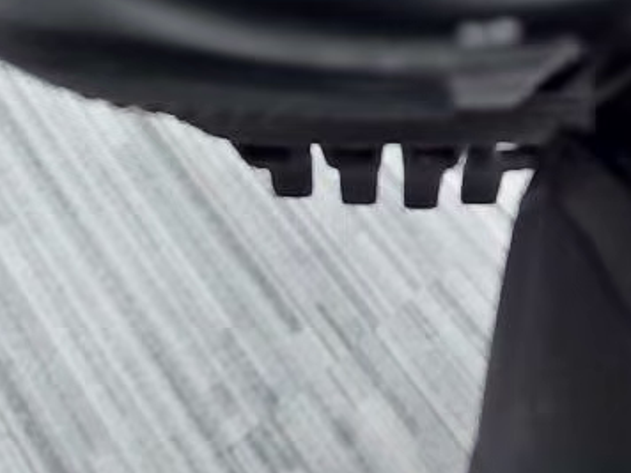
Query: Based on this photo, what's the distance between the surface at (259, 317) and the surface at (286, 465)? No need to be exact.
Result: About 6 in.
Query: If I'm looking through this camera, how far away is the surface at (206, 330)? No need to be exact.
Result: About 22 in.
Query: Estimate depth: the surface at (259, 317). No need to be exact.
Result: About 22 in.
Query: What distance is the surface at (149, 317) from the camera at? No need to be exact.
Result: About 22 in.
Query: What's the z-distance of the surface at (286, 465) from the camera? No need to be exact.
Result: About 21 in.
